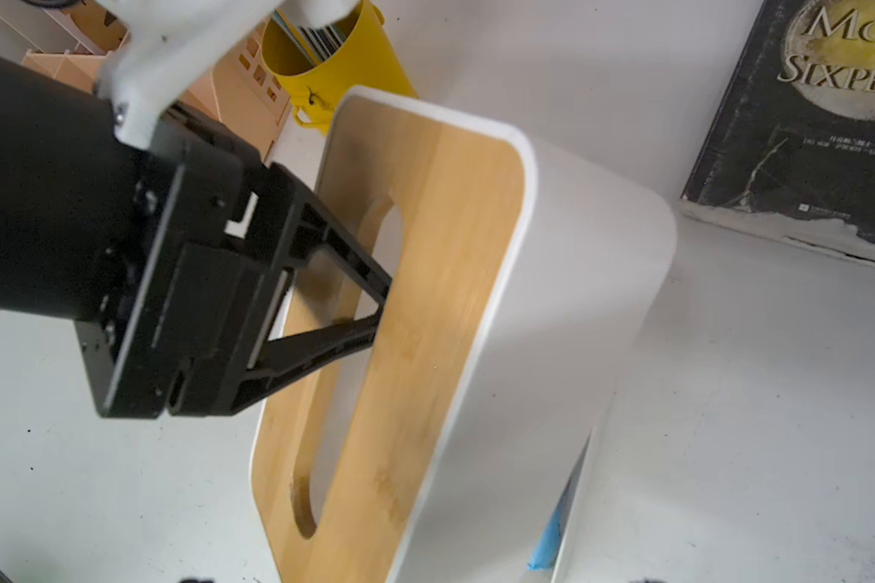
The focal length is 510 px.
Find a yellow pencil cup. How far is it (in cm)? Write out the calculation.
Location: (363, 62)
Edge pixels: (279, 82), (390, 42)
Span in pixels = √((390 − 279)² + (82 − 42)²) = 118 px
True span ≈ 9.1 cm
Distance = focal length × true span ÷ span in pixels = 510 × 9.1 ÷ 118 = 39.3 cm
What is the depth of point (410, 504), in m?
0.134
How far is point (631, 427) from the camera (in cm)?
32.0
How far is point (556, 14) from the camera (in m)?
0.444
